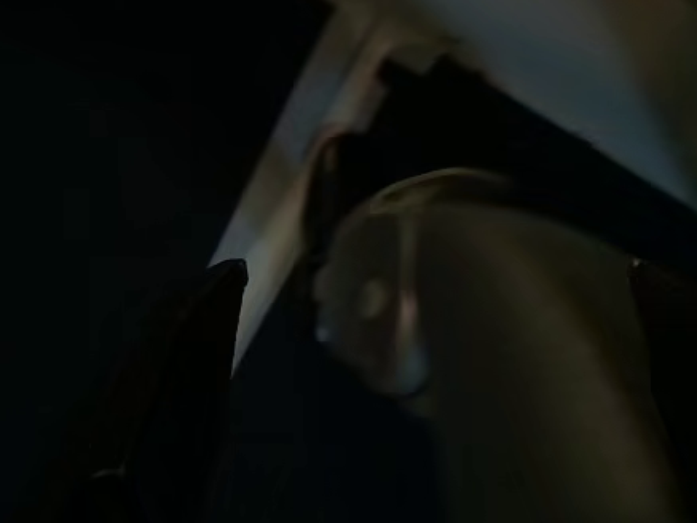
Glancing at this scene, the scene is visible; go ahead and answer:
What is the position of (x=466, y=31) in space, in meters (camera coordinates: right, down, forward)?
(0.096, -0.188, 0.514)

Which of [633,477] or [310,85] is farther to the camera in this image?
[310,85]

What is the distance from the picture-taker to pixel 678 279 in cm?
9.2

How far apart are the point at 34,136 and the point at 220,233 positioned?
149 mm

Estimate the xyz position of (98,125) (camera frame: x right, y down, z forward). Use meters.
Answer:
(-0.182, -0.100, 0.486)

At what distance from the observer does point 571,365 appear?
4.20 inches

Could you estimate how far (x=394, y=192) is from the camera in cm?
25.3

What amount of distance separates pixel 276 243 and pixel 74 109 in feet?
0.58

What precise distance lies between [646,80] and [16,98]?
51.5 cm

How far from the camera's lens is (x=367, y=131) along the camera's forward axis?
520mm

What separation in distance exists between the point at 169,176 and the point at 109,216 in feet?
0.17

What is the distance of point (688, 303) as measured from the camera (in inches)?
3.48

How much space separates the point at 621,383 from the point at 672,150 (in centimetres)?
56.2

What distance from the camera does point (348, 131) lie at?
1.697 feet

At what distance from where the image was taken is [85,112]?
1.584ft

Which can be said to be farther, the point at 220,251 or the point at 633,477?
the point at 220,251

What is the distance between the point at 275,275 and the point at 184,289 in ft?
1.45

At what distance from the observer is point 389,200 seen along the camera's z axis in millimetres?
248

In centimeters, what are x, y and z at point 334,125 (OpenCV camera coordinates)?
(-1.1, -10.8, 51.4)

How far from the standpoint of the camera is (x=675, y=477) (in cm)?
8.7
